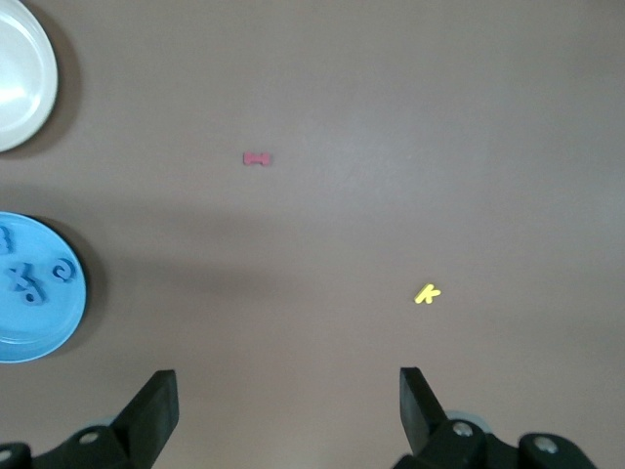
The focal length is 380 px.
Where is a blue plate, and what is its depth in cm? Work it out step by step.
Pixel: (42, 277)
Edge pixels: (43, 225), (43, 355)
Size in the image = 355 - 225 = 130 px
True size: about 17.1 cm
Depth = focal length * true size / size in the image = 380 * 17.1 / 130 = 50.0 cm
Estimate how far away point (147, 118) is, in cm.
48.4
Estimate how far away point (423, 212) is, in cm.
52.5
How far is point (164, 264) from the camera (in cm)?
51.4
